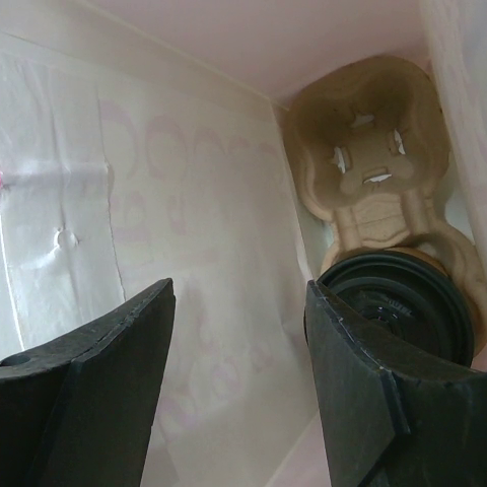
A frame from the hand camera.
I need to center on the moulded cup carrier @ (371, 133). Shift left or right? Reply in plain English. Right, as far as I can tell.
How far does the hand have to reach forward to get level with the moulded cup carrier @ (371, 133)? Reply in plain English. The moulded cup carrier @ (371, 133): 172mm.
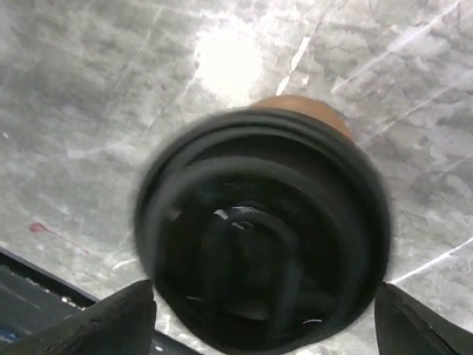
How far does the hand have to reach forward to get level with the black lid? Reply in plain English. The black lid: 7mm.
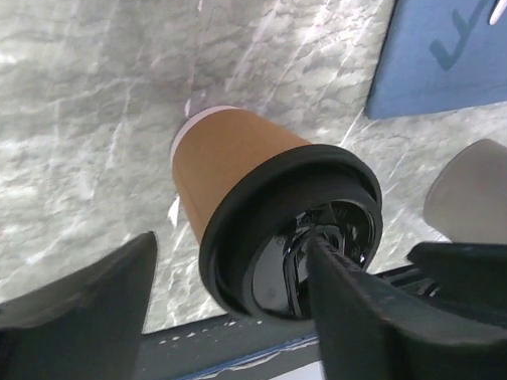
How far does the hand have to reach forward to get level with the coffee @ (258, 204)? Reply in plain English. The coffee @ (258, 204): 13mm.
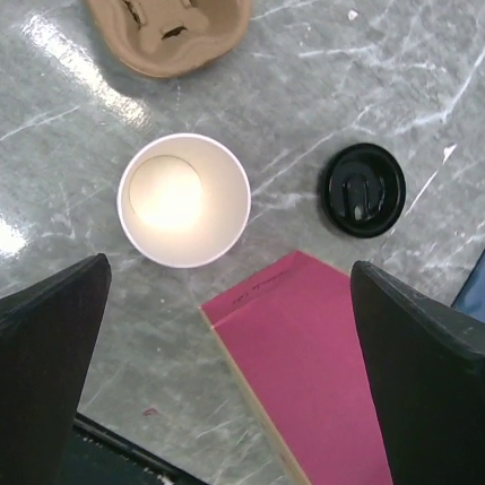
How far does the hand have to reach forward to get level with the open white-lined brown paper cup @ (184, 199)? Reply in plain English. The open white-lined brown paper cup @ (184, 199): 171mm.
